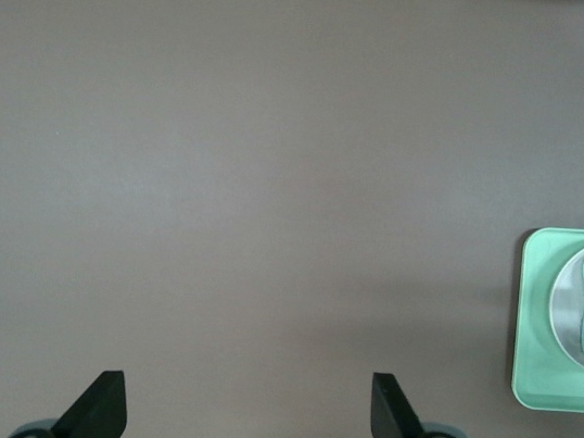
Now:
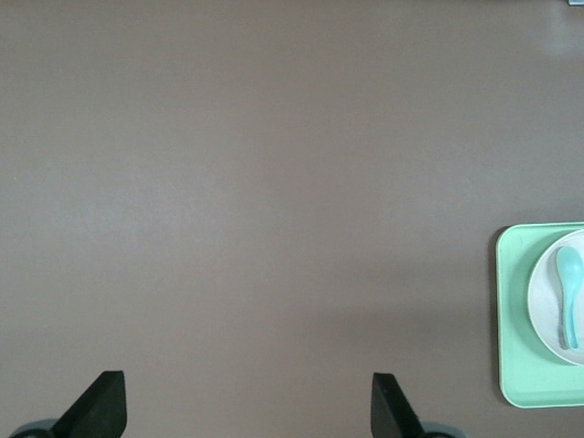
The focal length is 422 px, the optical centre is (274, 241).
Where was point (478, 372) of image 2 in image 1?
[491, 369]
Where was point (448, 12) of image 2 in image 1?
[502, 8]
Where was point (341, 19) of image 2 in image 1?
[393, 5]
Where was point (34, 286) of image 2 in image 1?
[64, 240]
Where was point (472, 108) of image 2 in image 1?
[515, 107]
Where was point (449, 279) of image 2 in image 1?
[473, 275]
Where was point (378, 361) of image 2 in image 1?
[394, 348]
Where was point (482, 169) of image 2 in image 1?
[518, 169]
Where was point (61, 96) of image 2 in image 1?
[108, 56]
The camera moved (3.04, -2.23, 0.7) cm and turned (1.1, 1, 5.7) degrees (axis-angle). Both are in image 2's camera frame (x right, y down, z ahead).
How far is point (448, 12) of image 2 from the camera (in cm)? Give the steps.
Match in image 1: (502, 8)
Lens distortion: small
Corrected for the turn = (502, 8) rotated by (-1.1, -1, -5.7) degrees = (467, 0)
Disparity in x = 467 − 448 = 19 px
Pixels from centre = 467 − 274 = 193 px
Depth = (focal length × move right − pixels from centre × move ahead) / disparity = (422 × 3.04 − 193 × 0.7) / 19 = (1282.88 − 135.1) / 19 = 1147.78 / 19 = 60.4 cm
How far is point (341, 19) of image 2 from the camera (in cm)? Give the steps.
Match in image 1: (393, 5)
Lens distortion: small
Corrected for the turn = (393, 5) rotated by (-1.1, -1, -5.7) degrees = (361, 6)
Disparity in x = 361 − 341 = 20 px
Pixels from centre = 361 − 274 = 87 px
Depth = (focal length × move right − pixels from centre × move ahead) / disparity = (422 × 3.04 − 87 × 0.7) / 20 = (1282.88 − 60.9) / 20 = 1221.98 / 20 = 61.1 cm
